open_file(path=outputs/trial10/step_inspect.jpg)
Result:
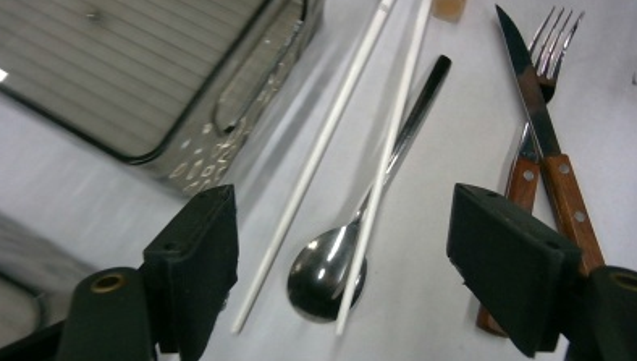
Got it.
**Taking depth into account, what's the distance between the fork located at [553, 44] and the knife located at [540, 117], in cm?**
6

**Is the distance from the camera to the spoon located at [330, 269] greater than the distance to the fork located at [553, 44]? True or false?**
false

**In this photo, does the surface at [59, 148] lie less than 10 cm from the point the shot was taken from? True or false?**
false

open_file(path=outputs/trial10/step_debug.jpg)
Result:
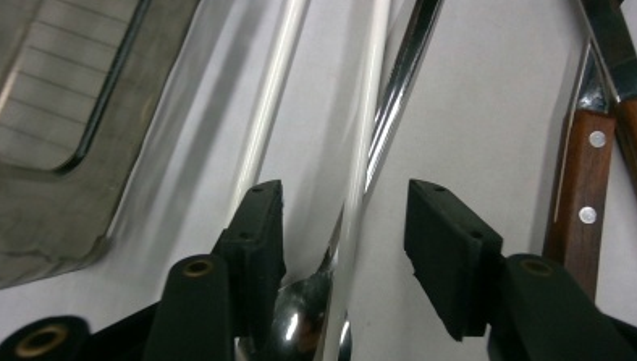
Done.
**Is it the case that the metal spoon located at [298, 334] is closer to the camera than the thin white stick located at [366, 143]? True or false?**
true

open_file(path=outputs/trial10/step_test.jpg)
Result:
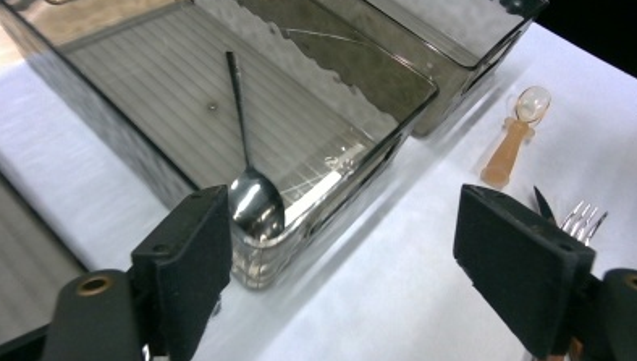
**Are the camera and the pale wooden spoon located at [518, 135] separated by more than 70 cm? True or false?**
false

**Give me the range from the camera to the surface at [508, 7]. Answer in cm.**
33

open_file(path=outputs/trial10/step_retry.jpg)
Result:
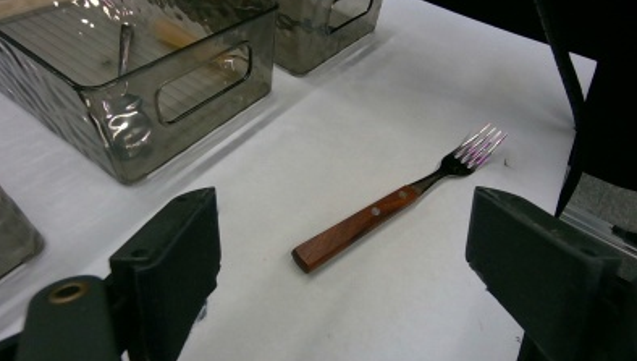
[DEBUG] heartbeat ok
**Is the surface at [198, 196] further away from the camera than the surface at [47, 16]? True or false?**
false

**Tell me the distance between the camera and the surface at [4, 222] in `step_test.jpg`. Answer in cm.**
20

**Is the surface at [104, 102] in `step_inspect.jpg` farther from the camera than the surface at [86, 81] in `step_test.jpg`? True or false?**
true

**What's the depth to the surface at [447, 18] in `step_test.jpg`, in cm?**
37

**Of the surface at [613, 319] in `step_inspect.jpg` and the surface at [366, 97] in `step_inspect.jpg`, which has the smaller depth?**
surface at [613, 319] in `step_inspect.jpg`

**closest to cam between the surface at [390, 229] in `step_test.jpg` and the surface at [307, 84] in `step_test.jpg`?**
surface at [390, 229] in `step_test.jpg`

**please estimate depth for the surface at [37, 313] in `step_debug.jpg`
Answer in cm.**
12

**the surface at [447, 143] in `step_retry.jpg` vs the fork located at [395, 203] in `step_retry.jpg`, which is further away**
surface at [447, 143] in `step_retry.jpg`

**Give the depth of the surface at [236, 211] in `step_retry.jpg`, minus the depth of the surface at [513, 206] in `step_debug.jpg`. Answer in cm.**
10

